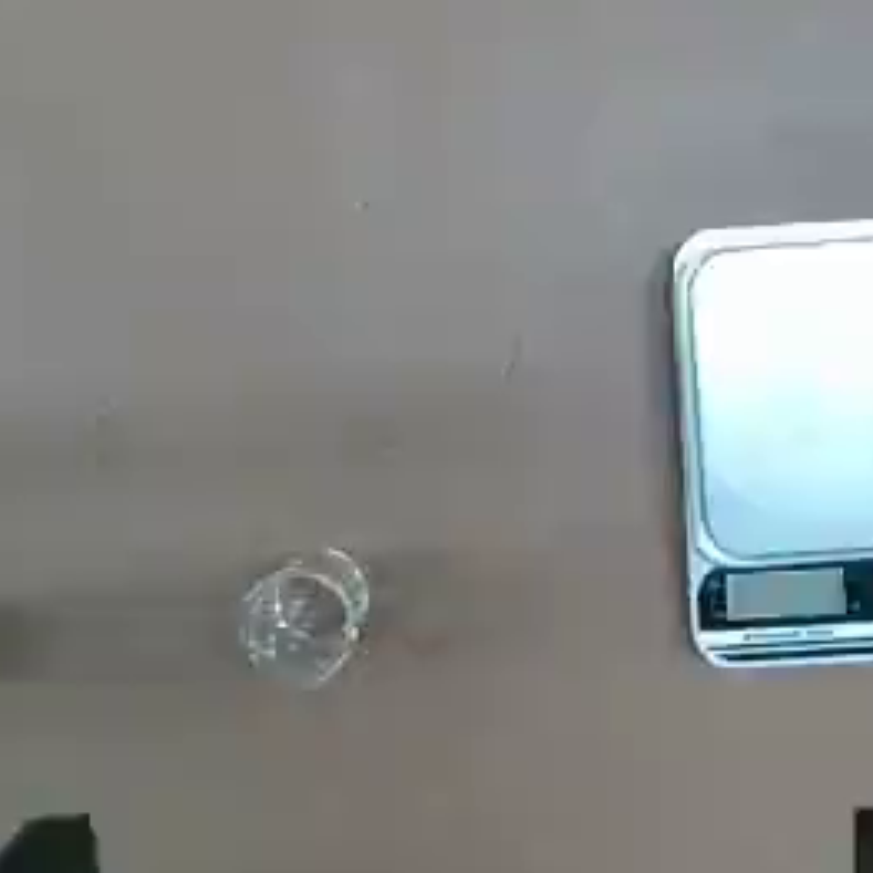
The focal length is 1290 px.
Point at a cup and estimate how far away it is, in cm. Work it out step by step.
Position in the image: (300, 615)
Endpoints: (281, 680), (325, 548)
Apparent span = sqrt((325 - 281)^2 + (680 - 548)^2) = 139 px
True span: about 6.8 cm
Depth = focal length * true span / apparent span = 1290 * 6.8 / 139 = 63.1 cm
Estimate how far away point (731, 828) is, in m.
0.62
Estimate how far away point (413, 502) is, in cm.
60.8
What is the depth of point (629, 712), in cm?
61.6
